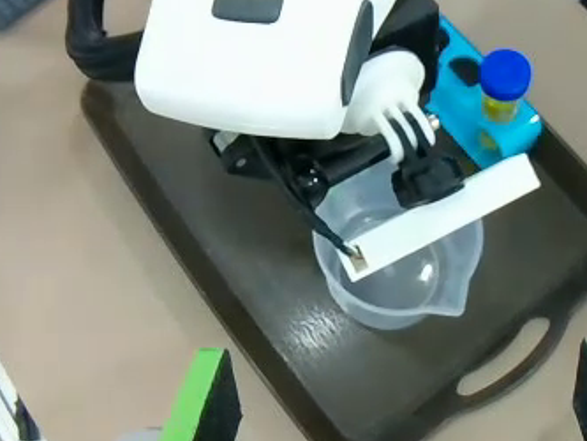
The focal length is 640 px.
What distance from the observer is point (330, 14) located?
0.585 feet

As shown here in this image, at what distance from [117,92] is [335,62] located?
15.99 inches

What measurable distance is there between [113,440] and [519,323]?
0.32m

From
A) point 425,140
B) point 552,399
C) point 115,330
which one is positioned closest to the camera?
point 425,140

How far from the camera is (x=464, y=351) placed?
44.8cm

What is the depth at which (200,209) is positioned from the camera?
19.90 inches

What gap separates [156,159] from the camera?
524mm

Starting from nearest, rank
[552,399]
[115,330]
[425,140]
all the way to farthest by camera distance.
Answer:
[425,140], [552,399], [115,330]

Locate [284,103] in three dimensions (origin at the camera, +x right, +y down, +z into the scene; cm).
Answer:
(-0.3, -3.3, 18.1)

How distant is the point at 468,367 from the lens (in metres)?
0.44

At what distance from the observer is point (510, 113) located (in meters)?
0.42

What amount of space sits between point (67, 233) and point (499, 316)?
13.93 inches

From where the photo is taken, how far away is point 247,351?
1.450ft

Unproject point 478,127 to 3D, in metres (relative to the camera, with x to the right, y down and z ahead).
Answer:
(0.132, -0.066, 0.442)

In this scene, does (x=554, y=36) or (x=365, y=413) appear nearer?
(x=365, y=413)

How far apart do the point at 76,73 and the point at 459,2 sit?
1.169ft

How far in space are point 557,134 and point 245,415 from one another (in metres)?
0.32

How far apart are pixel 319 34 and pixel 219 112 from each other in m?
0.04

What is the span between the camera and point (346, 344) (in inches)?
18.14

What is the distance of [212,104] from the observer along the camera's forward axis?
0.19 m

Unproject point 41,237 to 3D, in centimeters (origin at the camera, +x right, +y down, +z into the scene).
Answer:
(-21.8, 1.7, 52.4)

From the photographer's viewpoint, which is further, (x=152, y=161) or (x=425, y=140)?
(x=152, y=161)

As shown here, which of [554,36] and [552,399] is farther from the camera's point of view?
[554,36]
